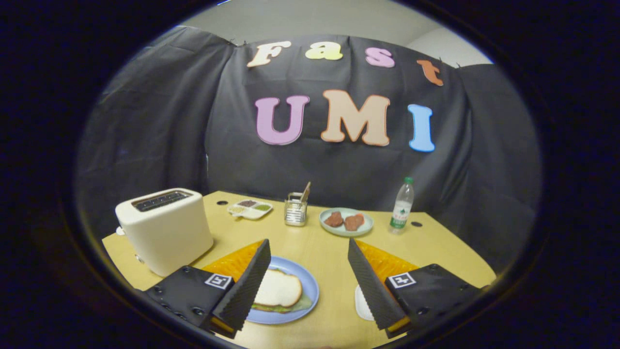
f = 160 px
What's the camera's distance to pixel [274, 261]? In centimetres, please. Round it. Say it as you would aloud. Thirty-two centimetres.
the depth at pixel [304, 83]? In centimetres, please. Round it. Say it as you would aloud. Seventy-eight centimetres.
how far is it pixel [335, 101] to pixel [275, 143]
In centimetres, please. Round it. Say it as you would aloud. Forty-four centimetres.
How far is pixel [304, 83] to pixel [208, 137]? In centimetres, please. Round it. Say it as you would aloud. Seventy-three centimetres.
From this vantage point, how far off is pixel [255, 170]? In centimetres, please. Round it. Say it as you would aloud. Ninety centimetres.
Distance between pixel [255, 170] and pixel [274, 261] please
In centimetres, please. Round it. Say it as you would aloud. Seventy centimetres.
